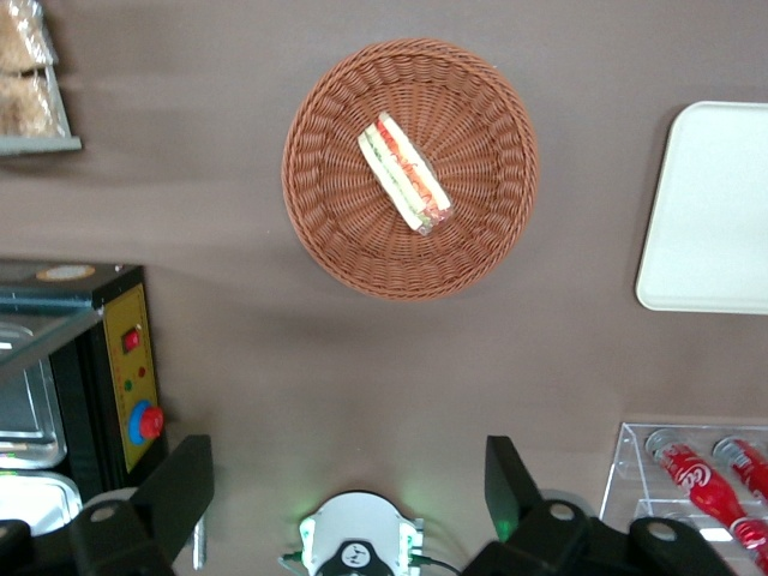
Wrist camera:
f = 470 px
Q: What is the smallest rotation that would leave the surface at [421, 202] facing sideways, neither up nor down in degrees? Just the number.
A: 54
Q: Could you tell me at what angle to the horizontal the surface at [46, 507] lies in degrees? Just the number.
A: 1
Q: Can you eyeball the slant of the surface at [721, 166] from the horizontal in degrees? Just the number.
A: 0
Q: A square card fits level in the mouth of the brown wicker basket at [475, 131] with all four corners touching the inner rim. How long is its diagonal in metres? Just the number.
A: 0.274
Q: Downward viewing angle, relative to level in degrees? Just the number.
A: 72
